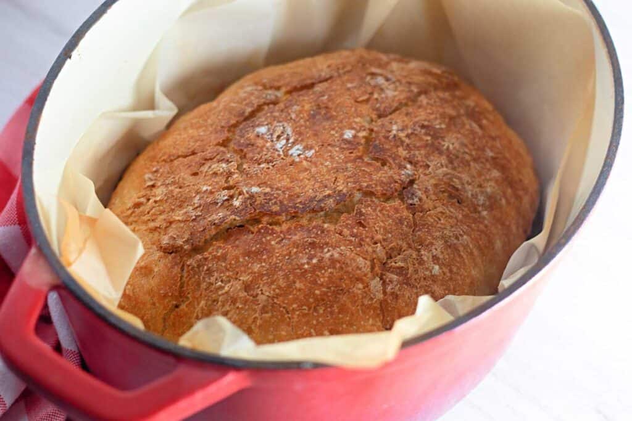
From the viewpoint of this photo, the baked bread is 55.9 centimetres away.
